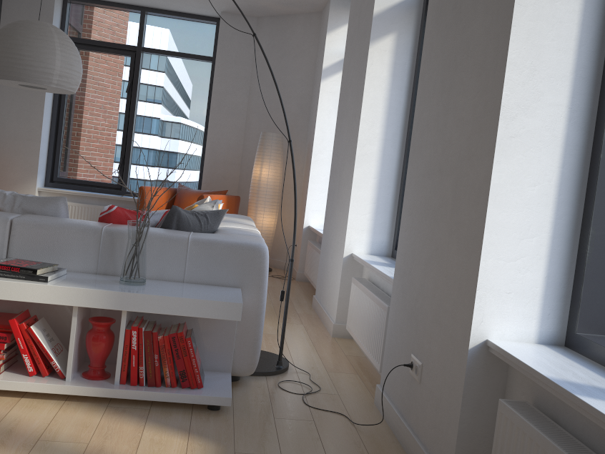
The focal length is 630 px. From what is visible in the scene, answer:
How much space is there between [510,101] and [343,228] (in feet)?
8.21

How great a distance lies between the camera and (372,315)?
364 cm

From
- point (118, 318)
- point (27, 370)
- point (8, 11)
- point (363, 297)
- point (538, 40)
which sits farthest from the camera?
point (8, 11)

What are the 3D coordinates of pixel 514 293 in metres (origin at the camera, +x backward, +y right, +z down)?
(-2.15, 0.72, 0.22)

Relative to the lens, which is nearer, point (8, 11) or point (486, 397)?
point (486, 397)

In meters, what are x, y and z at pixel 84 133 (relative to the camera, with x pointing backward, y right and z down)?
(-8.09, -2.79, -1.20)

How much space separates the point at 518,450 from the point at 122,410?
5.39ft

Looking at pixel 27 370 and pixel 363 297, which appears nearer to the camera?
pixel 27 370

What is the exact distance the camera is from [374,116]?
4.36 meters

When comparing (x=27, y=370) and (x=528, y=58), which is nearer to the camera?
(x=528, y=58)

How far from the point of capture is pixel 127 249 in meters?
2.87

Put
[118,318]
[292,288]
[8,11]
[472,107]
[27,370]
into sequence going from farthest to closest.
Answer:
[8,11]
[292,288]
[118,318]
[27,370]
[472,107]

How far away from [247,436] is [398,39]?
2897 millimetres

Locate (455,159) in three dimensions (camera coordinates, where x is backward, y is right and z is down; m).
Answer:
(-2.46, 0.59, -0.26)

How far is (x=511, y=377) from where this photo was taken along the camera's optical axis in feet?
7.03

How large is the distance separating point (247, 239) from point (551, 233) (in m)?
1.56

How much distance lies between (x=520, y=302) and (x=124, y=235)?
6.04 ft

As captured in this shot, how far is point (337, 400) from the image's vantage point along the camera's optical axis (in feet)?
10.4

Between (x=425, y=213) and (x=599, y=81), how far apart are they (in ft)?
2.92

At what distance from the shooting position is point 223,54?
776 centimetres

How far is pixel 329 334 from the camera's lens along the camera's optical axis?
14.9ft

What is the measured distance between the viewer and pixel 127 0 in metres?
7.70

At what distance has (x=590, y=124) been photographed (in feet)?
6.99
